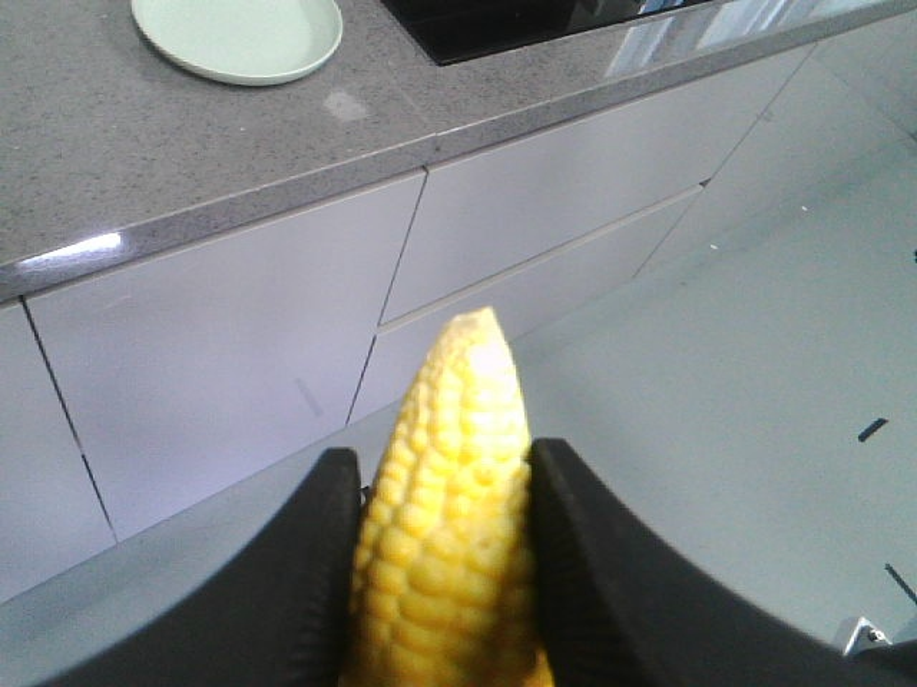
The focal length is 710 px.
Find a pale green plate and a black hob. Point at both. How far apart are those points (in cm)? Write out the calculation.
Pale green plate: pixel (234, 42), depth ≈ 69.9 cm
Black hob: pixel (456, 29), depth ≈ 81.1 cm
Gap in the image plane ≈ 22.7 cm
Depth gap = 81.1 − 69.9 = 11.2 cm
Straight-line distance = √(gap in the image plane² + depth gap²) = √(22.7² + 11.2²) = 25.3 cm
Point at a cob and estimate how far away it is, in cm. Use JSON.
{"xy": [444, 561], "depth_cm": 8.7}
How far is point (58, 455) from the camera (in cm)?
78.4
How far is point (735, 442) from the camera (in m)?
1.69
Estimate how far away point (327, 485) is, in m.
0.10
